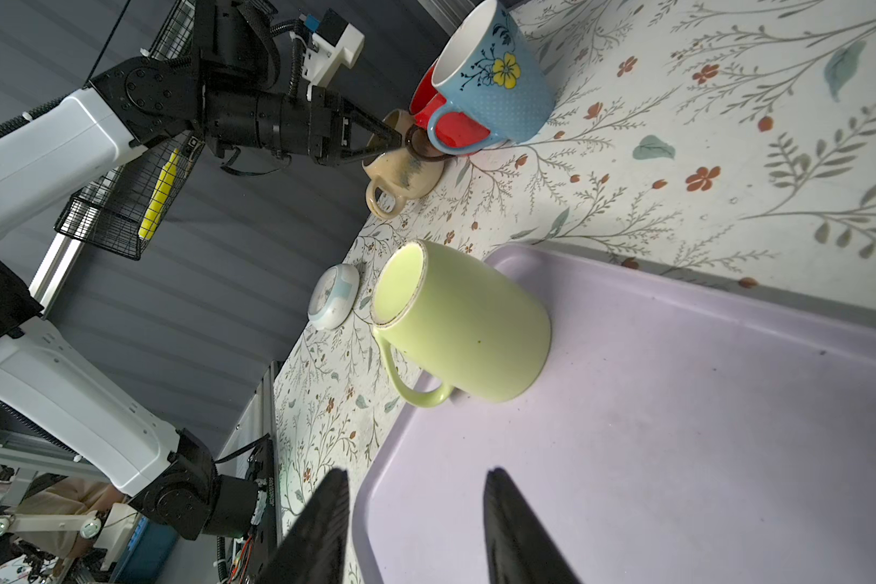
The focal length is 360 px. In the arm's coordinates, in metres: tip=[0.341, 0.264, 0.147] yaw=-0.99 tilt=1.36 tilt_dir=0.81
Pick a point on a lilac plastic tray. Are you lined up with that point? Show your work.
Lilac plastic tray: pixel (724, 441)
Spot straight below the gripper: (640, 559)
Gap right in the picture ≈ 0.051 m
Gap up in the picture ≈ 0.031 m
Picture right, in the arm's axes = (cos(yaw), sin(yaw)) = (cos(-0.99), sin(-0.99)) = (0.549, -0.836)
Picture up, in the arm's axes = (-sin(yaw), cos(yaw)) = (0.836, 0.549)
Move = gap right × picture right + gap up × picture up = 0.051 × (0.549, -0.836) + 0.031 × (0.836, 0.549) = (0.054, -0.026) m
Target = tip + move = (0.341, 0.264) + (0.054, -0.026) = (0.395, 0.238) m
Length of the move = √(0.054² + (-0.026)²) = 0.060 m
Lined up (within 0.02 m)? 0.060 ≥ 0.02, so no
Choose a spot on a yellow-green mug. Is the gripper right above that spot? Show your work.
Yellow-green mug: pixel (462, 320)
Spot straight below the gripper: (640, 559)
Gap right in the picture ≈ -0.025 m
Gap up in the picture ≈ 0.102 m
Picture right, in the arm's axes = (cos(yaw), sin(yaw)) = (cos(-0.99), sin(-0.99)) = (0.549, -0.836)
Picture up, in the arm's axes = (-sin(yaw), cos(yaw)) = (0.836, 0.549)
Move = gap right × picture right + gap up × picture up = -0.025 × (0.549, -0.836) + 0.102 × (0.836, 0.549) = (0.072, 0.077) m
Target = tip + move = (0.341, 0.264) + (0.072, 0.077) = (0.413, 0.341) m
Length of the move = √(0.072² + 0.077²) = 0.105 m
Lined up (within 0.02 m)? 0.105 ≥ 0.02, so no
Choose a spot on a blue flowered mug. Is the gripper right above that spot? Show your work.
Blue flowered mug: pixel (487, 75)
Spot straight below the gripper: (640, 559)
Gap right in the picture ≈ 0.045 m (as if seen from straight overhead; perspective puts the point's pixel left of the landing spot)
Gap up in the picture ≈ 0.304 m
Picture right, in the arm's axes = (cos(yaw), sin(yaw)) = (cos(-0.99), sin(-0.99)) = (0.549, -0.836)
Picture up, in the arm's axes = (-sin(yaw), cos(yaw)) = (0.836, 0.549)
Move = gap right × picture right + gap up × picture up = 0.045 × (0.549, -0.836) + 0.304 × (0.836, 0.549) = (0.279, 0.129) m
Target = tip + move = (0.341, 0.264) + (0.279, 0.129) = (0.620, 0.393) m
Length of the move = √(0.279² + 0.129²) = 0.307 m
Lined up (within 0.02 m)? 0.307 ≥ 0.02, so no
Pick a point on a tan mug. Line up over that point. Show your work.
Tan mug: pixel (404, 176)
Spot straight below the gripper: (640, 559)
Gap right in the picture ≈ -0.103 m
Gap up in the picture ≈ 0.380 m
Picture right, in the arm's axes = (cos(yaw), sin(yaw)) = (cos(-0.99), sin(-0.99)) = (0.549, -0.836)
Picture up, in the arm's axes = (-sin(yaw), cos(yaw)) = (0.836, 0.549)
Move = gap right × picture right + gap up × picture up = -0.103 × (0.549, -0.836) + 0.380 × (0.836, 0.549) = (0.261, 0.295) m
Target = tip + move = (0.341, 0.264) + (0.261, 0.295) = (0.602, 0.559) m
Length of the move = √(0.261² + 0.295²) = 0.394 m
Lined up already (within 0.02 m)? 0.394 ≥ 0.02, so no
